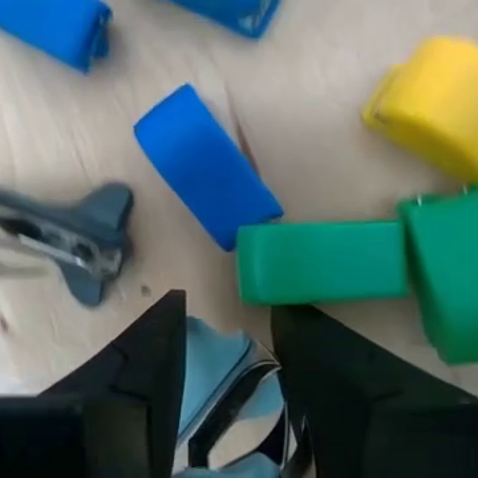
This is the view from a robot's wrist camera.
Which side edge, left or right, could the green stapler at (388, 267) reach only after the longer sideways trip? Left.
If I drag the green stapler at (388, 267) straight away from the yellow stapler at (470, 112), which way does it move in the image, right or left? Left.
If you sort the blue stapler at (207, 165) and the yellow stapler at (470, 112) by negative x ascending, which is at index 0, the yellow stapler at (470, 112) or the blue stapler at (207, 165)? The yellow stapler.
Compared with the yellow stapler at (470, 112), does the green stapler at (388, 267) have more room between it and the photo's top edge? Yes.
